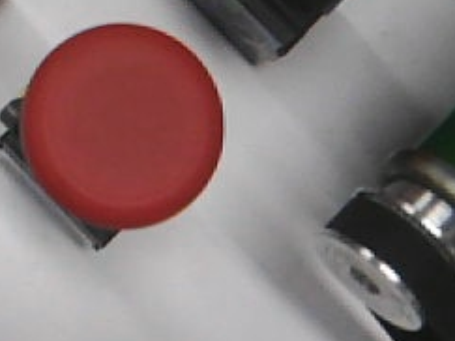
> Find the true width of the red button located at column 120, row 124. Report lengths in mm.
38 mm
